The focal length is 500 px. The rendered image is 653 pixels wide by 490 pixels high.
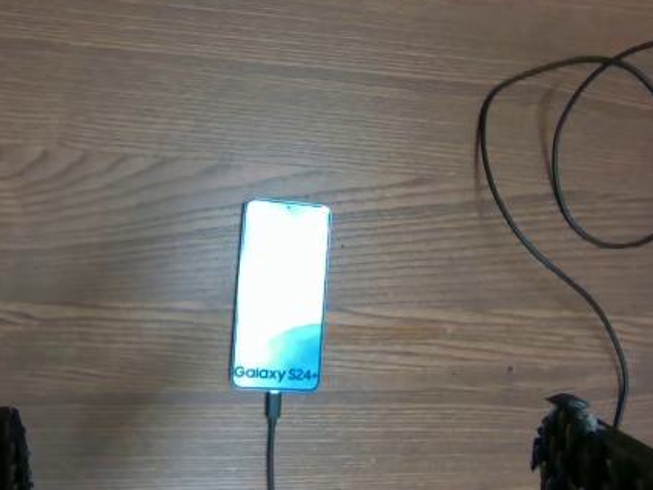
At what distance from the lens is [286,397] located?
417 mm

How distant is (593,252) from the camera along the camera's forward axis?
52.4 cm

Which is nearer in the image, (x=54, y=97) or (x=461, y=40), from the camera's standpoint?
(x=54, y=97)

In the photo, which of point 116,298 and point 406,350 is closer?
point 116,298

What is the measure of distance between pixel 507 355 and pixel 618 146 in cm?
24.7

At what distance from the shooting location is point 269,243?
416 mm

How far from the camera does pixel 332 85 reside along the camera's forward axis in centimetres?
45.5

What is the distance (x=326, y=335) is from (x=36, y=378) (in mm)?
236

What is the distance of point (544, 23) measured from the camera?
531 mm

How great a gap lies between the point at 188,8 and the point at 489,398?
439 millimetres

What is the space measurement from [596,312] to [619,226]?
3.60 inches

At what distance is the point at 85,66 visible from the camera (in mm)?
390

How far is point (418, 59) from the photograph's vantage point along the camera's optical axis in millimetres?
484

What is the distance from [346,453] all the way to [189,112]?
320 mm

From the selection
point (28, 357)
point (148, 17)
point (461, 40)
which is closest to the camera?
point (28, 357)

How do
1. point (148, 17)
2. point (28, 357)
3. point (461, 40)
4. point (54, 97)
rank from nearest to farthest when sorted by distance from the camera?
point (28, 357) < point (54, 97) < point (148, 17) < point (461, 40)

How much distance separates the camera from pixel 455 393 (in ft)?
1.523

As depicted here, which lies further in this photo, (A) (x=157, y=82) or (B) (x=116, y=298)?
(A) (x=157, y=82)

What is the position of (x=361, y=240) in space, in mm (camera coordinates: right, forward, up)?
(30, 450, 4)

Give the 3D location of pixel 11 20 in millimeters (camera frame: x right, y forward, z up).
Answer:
(-252, 376, 181)

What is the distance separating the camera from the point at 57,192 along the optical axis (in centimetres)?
37.5

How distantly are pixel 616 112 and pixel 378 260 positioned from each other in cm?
30.6

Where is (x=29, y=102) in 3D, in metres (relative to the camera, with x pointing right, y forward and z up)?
(-0.236, 0.375, 0.114)
